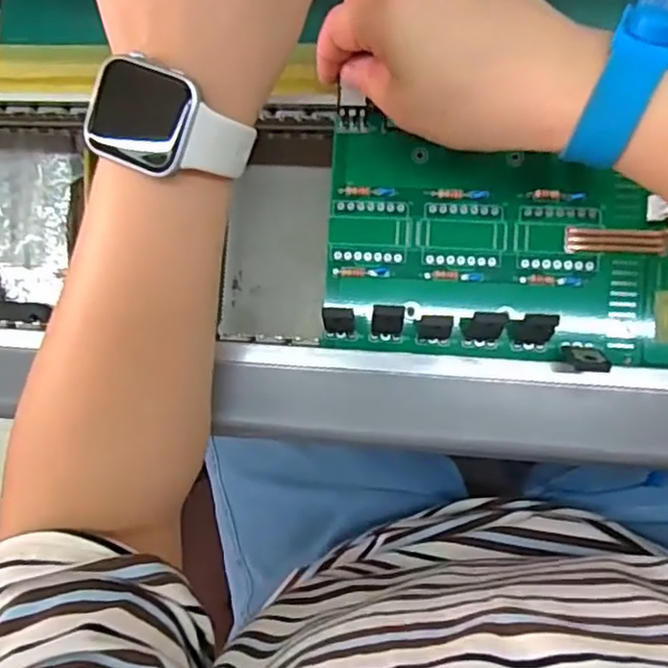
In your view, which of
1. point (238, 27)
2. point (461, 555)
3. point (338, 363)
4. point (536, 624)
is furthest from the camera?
point (461, 555)

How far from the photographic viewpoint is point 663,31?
0.794 ft

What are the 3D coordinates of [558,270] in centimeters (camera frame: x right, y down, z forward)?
(11.0, -3.1, 34.5)

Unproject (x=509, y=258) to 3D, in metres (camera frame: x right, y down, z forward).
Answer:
(0.087, -0.038, 0.346)

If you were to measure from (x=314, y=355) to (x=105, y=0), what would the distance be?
0.183 m

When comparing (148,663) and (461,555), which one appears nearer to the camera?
(148,663)

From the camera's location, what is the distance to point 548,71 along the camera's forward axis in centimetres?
25.2

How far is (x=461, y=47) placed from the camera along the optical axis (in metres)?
0.257

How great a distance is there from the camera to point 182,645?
28.2 centimetres

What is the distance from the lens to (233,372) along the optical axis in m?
0.330

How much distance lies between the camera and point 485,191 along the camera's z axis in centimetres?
34.6

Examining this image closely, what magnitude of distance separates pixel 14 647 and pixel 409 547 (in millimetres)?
225

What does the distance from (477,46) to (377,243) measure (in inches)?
4.53

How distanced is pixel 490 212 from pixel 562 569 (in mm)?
172

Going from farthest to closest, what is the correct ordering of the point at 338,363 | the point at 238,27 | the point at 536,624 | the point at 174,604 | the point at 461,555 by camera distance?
the point at 461,555, the point at 338,363, the point at 174,604, the point at 536,624, the point at 238,27

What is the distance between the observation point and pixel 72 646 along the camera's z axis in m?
0.245

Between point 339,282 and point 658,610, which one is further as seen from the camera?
point 339,282

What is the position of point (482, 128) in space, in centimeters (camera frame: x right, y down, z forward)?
(5.7, -8.0, 26.8)

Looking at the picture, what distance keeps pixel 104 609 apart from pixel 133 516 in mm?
42

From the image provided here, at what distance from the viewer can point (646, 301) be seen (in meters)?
0.345

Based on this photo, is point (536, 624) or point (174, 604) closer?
point (536, 624)

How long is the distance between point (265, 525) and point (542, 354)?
242mm

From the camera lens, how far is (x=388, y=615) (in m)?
0.281
